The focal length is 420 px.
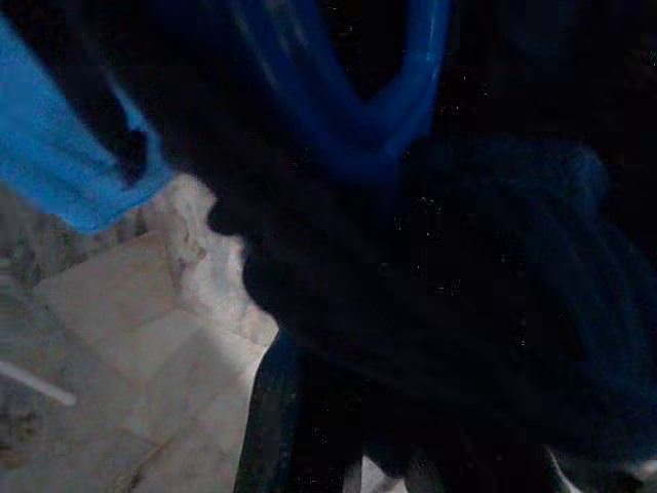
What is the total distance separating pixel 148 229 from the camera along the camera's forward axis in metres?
0.96

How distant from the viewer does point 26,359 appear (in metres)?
0.90

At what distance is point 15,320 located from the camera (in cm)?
93.7

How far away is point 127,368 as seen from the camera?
0.85m

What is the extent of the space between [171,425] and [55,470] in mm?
252

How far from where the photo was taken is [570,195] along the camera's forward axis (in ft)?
0.21

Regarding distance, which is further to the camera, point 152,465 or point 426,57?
point 152,465

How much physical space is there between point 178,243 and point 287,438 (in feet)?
3.07

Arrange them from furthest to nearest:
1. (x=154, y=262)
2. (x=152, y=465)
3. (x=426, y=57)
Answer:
1. (x=154, y=262)
2. (x=152, y=465)
3. (x=426, y=57)

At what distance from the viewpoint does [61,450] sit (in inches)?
32.32

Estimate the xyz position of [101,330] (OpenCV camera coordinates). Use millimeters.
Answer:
(-500, 174, 889)

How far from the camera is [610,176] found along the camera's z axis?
7.0 centimetres

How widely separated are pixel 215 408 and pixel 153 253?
14.59 inches

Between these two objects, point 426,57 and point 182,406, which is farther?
point 182,406

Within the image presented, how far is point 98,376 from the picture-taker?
2.804 ft

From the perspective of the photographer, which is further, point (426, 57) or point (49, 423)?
point (49, 423)

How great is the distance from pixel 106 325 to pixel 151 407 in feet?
0.69

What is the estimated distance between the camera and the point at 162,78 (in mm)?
51

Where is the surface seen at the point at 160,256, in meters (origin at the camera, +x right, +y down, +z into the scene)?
(-0.385, 0.016, 0.923)

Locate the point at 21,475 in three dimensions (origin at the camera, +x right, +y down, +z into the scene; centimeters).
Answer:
(-61.8, 44.5, 82.1)

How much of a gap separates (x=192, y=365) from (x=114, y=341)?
0.629 feet

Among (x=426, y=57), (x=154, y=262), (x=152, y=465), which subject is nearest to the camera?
(x=426, y=57)

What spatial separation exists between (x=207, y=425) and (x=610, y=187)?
842 millimetres
